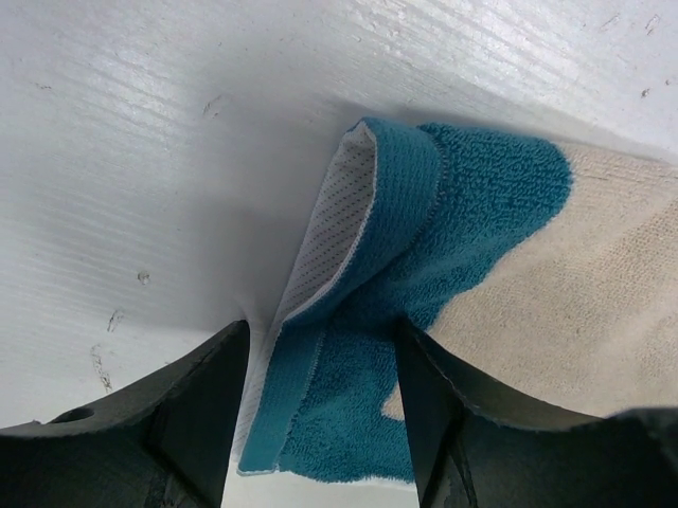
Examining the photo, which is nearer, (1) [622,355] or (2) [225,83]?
(2) [225,83]

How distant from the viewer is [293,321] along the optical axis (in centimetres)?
13.7

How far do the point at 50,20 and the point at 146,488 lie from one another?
10.4 cm

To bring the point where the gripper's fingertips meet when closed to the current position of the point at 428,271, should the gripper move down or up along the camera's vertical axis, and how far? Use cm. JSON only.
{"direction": "up", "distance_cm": 2.0}

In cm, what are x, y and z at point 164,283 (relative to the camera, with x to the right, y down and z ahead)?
(-6.0, 0.9, 13.7)

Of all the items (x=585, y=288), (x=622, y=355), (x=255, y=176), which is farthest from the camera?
(x=622, y=355)

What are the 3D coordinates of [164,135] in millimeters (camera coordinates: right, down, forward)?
(-49, -33, 112)

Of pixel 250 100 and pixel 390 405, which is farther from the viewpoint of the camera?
pixel 390 405

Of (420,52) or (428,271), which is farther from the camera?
(428,271)

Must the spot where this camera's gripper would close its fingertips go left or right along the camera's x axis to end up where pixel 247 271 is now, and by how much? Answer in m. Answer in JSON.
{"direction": "left", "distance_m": 0.025}

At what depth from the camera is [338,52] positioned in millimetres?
105

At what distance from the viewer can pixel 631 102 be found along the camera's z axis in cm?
12.1

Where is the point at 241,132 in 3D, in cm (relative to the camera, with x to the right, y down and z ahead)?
(-2.9, -3.4, 11.3)

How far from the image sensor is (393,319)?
0.478 feet

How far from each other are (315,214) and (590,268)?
104mm

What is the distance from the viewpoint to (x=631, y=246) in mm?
148

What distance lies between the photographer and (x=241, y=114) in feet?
0.364

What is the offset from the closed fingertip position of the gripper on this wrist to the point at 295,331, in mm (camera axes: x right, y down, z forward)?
(-9, 1, -7)

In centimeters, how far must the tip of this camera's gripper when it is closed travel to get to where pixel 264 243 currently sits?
3.7

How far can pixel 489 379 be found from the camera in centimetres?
9.1

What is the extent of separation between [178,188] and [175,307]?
0.045 metres

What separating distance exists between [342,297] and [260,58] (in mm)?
72

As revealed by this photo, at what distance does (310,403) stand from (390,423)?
0.039 metres

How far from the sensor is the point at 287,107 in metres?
0.111

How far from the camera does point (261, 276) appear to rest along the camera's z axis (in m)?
0.139

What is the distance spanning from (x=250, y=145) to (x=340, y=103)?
2.8cm

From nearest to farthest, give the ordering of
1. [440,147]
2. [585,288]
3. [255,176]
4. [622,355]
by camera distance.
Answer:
[440,147] < [255,176] < [585,288] < [622,355]
